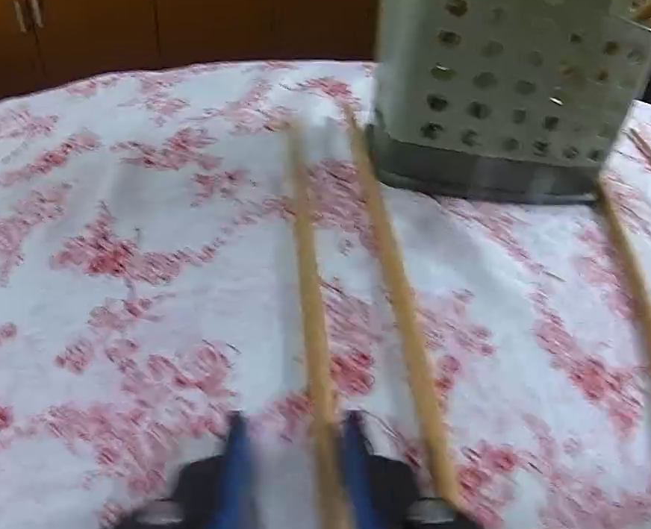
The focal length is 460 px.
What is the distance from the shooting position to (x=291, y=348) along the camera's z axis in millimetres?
148

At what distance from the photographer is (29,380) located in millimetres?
130

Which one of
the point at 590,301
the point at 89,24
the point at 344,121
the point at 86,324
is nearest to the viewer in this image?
the point at 86,324

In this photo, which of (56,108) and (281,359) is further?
(56,108)

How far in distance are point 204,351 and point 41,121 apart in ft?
0.760

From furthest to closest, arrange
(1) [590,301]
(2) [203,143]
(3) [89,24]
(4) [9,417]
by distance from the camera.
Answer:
1. (3) [89,24]
2. (2) [203,143]
3. (1) [590,301]
4. (4) [9,417]

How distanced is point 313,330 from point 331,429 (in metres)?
0.037

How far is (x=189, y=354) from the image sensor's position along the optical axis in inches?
5.65

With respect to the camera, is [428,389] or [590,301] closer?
[428,389]

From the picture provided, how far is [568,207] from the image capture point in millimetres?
218

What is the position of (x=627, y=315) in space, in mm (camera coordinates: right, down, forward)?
(132, 18, 168)

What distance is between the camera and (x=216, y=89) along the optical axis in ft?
0.924

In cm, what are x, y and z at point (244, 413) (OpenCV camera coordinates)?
(-2.4, 4.4, 13.0)

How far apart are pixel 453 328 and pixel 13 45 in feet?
4.959

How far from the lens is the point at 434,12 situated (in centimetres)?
15.5

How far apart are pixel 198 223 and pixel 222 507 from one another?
0.441 feet

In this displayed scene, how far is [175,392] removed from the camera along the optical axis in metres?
0.133

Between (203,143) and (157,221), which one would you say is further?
(203,143)

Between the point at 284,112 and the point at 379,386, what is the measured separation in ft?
0.591

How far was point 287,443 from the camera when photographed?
0.124 metres

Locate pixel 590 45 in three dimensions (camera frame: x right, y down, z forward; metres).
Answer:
(0.112, -0.095, 0.154)

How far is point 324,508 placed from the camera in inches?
4.38

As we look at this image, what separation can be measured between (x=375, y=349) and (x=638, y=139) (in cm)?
31.9
